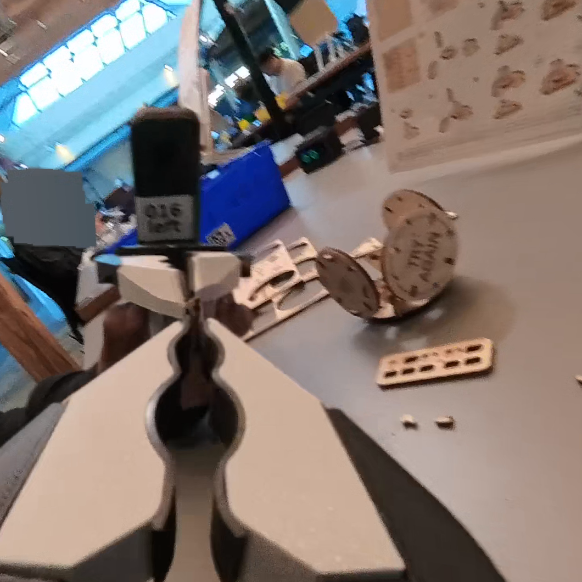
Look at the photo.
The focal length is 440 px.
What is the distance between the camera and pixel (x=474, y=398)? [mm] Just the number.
215

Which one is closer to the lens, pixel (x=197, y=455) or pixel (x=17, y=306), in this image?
pixel (x=197, y=455)

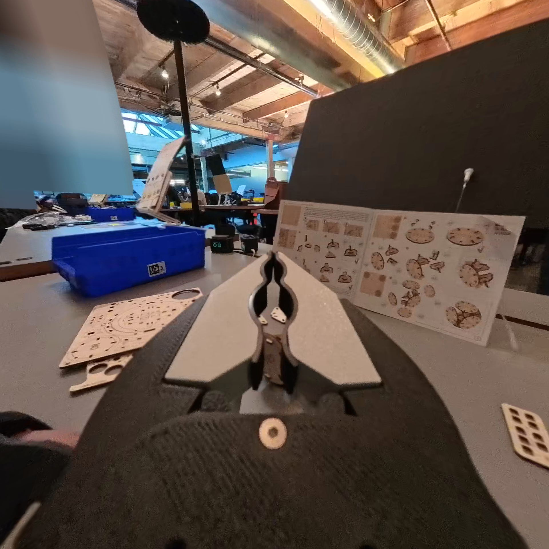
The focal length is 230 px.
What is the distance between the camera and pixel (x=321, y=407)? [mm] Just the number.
58

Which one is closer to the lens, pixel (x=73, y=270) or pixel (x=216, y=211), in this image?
pixel (x=73, y=270)

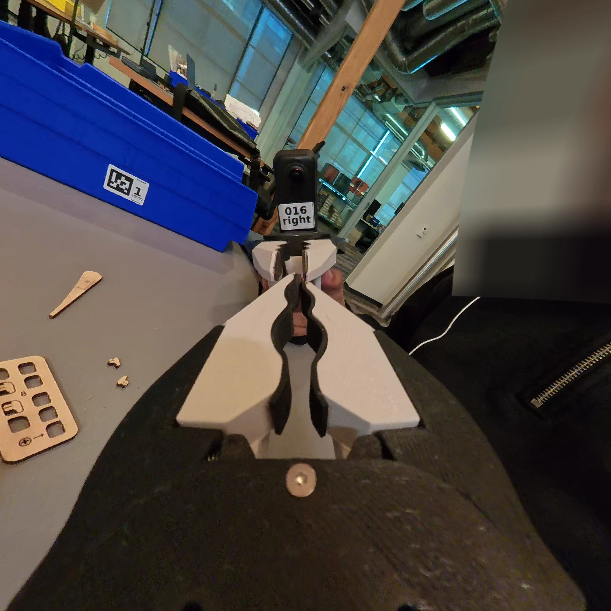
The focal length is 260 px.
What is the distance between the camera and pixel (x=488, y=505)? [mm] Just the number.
50

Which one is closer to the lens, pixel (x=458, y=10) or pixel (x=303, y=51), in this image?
pixel (x=458, y=10)

